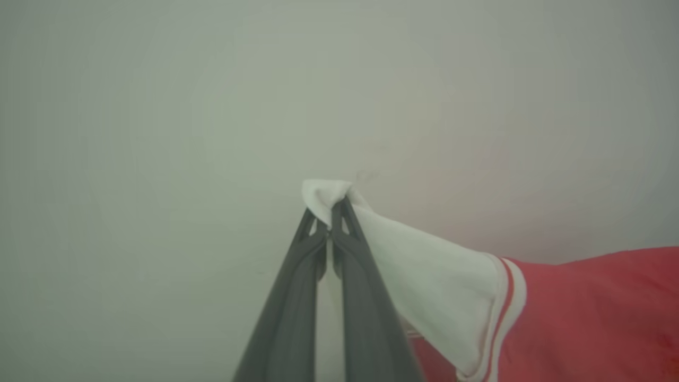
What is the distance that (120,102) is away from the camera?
0.233 m

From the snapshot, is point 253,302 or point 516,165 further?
point 253,302

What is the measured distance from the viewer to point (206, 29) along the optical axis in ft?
0.710

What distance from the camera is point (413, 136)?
9.96 inches

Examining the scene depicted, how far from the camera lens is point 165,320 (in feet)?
1.066

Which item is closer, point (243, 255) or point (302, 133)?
point (302, 133)

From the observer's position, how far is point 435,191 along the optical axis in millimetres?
273

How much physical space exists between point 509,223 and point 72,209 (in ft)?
1.597

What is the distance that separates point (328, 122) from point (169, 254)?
0.773 ft

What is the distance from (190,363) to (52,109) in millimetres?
353

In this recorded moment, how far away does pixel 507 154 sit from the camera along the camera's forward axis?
26.2 cm

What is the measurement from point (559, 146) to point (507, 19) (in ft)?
0.460

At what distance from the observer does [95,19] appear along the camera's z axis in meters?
0.209

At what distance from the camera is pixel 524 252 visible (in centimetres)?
30.3

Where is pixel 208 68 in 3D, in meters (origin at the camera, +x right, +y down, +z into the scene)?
(-0.114, -0.102, 0.227)

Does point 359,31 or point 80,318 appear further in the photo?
point 80,318

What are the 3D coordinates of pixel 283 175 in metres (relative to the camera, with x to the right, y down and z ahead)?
(-0.055, -0.007, 0.263)
